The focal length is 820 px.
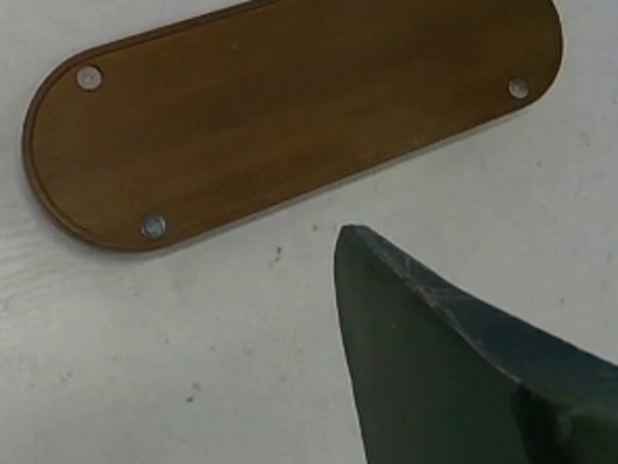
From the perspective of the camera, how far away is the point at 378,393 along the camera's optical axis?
0.409ft

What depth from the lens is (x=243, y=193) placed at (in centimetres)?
39.1

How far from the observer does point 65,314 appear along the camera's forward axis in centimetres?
37.5

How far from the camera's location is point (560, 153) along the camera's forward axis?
0.497 m

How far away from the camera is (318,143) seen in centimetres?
41.0

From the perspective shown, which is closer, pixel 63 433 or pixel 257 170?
pixel 63 433

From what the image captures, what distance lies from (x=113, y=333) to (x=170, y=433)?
2.08 inches

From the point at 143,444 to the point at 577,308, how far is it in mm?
249

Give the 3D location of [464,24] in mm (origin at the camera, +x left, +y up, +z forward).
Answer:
(-83, 113, 454)

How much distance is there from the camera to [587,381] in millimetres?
86

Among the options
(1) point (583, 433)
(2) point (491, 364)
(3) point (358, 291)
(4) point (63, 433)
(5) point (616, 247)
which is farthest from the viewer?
(5) point (616, 247)

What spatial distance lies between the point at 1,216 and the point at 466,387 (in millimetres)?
324

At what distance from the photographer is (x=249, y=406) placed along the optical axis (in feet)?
1.322

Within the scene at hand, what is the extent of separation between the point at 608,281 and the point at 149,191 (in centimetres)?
27.0

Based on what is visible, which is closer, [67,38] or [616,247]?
[67,38]

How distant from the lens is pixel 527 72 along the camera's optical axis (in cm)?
46.4

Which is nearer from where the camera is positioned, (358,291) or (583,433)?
(583,433)

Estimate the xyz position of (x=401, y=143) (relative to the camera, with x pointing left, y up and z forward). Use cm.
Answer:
(-4.6, 4.6, 42.8)

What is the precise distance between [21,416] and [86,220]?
0.303 feet

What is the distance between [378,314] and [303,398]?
0.299 meters

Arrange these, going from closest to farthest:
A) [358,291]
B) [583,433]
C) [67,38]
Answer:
1. [583,433]
2. [358,291]
3. [67,38]

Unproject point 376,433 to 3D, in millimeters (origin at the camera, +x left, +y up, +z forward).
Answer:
(-9, -29, 127)

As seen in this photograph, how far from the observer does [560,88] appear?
0.505 m
